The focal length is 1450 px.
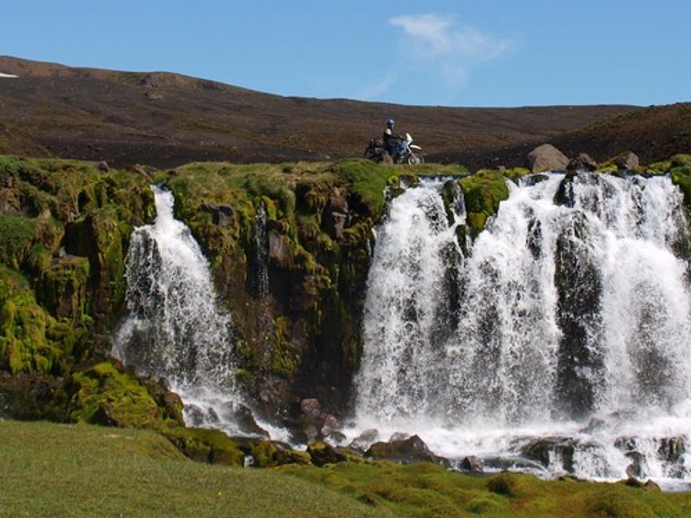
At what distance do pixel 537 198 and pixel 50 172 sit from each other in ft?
65.1

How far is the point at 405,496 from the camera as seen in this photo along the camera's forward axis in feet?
137

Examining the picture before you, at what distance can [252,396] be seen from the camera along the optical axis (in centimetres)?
5627

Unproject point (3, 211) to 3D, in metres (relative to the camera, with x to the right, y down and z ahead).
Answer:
(-13.20, -1.87, 56.53)

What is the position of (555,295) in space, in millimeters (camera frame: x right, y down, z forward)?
(8428, 1470, 57928)

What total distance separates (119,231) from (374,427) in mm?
12445

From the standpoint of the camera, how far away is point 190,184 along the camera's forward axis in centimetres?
5880

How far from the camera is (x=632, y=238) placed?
59.0m

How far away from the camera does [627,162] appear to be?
62260 millimetres

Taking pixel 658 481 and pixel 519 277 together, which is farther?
pixel 519 277

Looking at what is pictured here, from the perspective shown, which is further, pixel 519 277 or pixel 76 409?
pixel 519 277

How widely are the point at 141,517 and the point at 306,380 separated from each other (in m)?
29.2

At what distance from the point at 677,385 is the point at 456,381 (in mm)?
8753

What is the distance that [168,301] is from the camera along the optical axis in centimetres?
5687

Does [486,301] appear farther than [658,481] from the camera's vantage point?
Yes

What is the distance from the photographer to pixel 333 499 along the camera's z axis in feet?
112

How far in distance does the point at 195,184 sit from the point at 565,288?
1549 centimetres

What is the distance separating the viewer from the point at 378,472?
44.7 metres

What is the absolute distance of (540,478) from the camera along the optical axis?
45742 mm

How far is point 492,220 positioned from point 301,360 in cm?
961

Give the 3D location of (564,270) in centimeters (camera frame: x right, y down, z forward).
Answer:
(882, 48, 5825)
